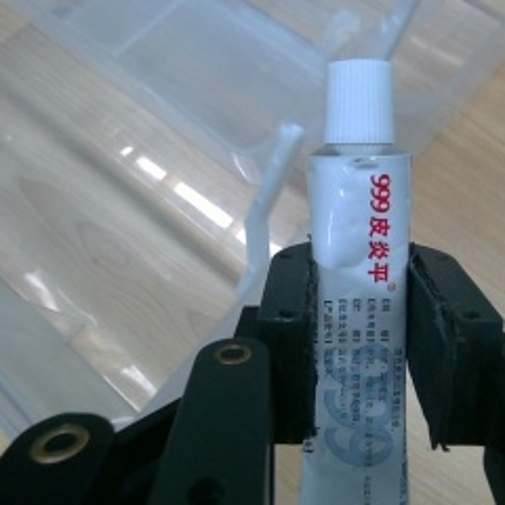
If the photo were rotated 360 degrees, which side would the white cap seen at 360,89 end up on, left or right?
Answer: right
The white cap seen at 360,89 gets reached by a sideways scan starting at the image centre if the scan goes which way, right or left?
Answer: right
